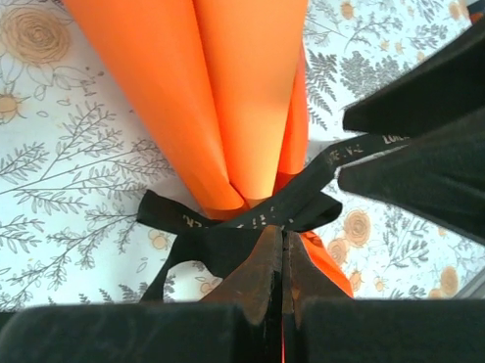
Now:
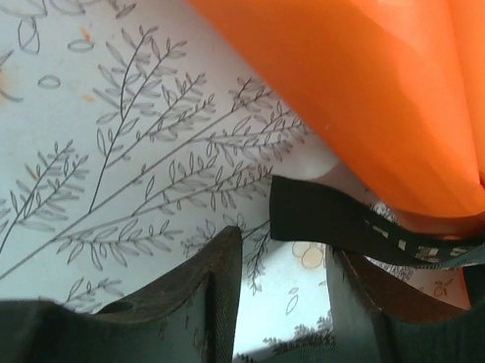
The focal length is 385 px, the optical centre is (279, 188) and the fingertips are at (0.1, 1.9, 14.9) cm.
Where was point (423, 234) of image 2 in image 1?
[214, 220]
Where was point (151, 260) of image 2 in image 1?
[65, 216]
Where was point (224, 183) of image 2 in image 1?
[118, 186]
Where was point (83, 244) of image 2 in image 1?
[30, 196]
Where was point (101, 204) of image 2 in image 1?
[48, 178]
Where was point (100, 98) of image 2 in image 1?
[65, 127]
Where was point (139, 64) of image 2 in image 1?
[89, 118]
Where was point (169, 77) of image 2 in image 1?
[102, 127]
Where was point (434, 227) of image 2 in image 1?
[219, 216]
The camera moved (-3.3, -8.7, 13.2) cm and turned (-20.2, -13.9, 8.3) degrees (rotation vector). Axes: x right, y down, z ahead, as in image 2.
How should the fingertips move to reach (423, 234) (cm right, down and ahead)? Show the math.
Same point in image 1: (214, 220)
Lens distortion: small
Corrected for the turn = (214, 220) rotated by (20.2, 13.9, -8.3) degrees = (303, 84)
Shift in y = 84 - 234 = -150 px
Pixels from centre = 84 - 188 = -104 px
Depth = (focal length * move down - pixels from centre * move ahead) / shift = (385 * (-8.7) - (-104) * 13.2) / (-150) = (-3349.5 - (-1372.8)) / (-150) = -1976.7 / (-150) = 13.2 cm
Right of the camera = (x - centre x) * depth / focal length = (423 - 279) * 13.2 / 385 = 4.9 cm
Down from the camera = (y - centre y) * depth / focal length = (234 - 188) * 13.2 / 385 = 1.6 cm
From the fingertips = (right, down, depth) - fingertips = (4.9, 1.6, 13.2) - (0.1, 1.9, 14.9) = (4.8, -0.3, -1.7) cm
Is that point where the fingertips would close? maybe
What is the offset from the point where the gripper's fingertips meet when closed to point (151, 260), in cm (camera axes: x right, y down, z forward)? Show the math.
Same point in image 1: (65, 216)
Lens distortion: small
Corrected for the turn = (65, 216) rotated by (20.2, 13.9, -8.3) degrees = (168, 104)
Shift in y = 104 - 260 = -156 px
Pixels from centre = 104 - 188 = -84 px
Depth = (focal length * move down - pixels from centre * move ahead) / shift = (385 * (-8.7) - (-84) * 13.2) / (-156) = (-3349.5 - (-1108.8)) / (-156) = -2240.7 / (-156) = 14.4 cm
Right of the camera = (x - centre x) * depth / focal length = (151 - 279) * 14.4 / 385 = -4.8 cm
Down from the camera = (y - centre y) * depth / focal length = (260 - 188) * 14.4 / 385 = 2.7 cm
From the fingertips = (right, down, depth) - fingertips = (-4.8, 2.7, 14.4) - (0.1, 1.9, 14.9) = (-4.9, 0.8, -0.5) cm
Is that point where the fingertips would close? maybe
